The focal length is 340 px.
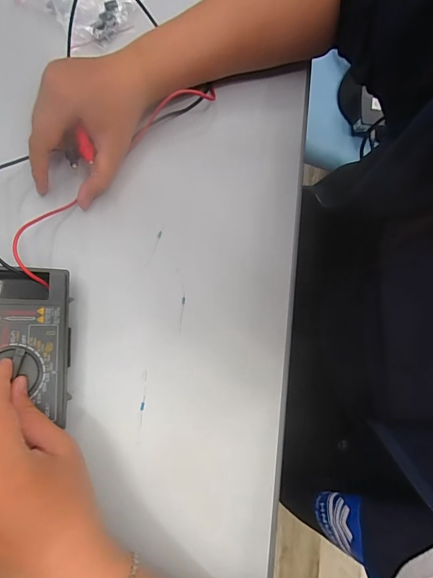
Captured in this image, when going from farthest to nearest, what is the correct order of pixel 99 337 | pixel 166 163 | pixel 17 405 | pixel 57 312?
pixel 166 163 > pixel 99 337 > pixel 57 312 > pixel 17 405

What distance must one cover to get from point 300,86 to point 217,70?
83mm

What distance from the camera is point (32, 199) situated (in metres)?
0.293

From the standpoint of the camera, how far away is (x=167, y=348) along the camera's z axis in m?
0.292

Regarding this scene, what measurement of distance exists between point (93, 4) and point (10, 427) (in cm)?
37.8

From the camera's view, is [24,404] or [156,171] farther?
[156,171]

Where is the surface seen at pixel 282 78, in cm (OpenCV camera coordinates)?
(5.9, -20.2, 34.0)

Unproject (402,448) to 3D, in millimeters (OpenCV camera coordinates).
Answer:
(113, 99, 228)

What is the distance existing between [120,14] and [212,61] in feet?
0.360

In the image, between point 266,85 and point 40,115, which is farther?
point 266,85

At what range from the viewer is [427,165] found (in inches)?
8.60

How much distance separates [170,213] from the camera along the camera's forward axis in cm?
31.2

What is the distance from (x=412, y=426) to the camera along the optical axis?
240 millimetres

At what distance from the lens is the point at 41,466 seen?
7.08 inches

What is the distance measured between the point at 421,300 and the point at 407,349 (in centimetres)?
3.7

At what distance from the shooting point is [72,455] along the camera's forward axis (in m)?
0.206

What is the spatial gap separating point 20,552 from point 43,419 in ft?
0.231

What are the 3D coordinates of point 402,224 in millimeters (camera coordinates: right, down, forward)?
(126, -45, 256)

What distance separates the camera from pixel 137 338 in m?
0.288

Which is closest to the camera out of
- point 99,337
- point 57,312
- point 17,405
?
point 17,405

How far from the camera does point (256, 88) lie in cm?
33.9

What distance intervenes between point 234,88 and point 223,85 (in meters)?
0.012
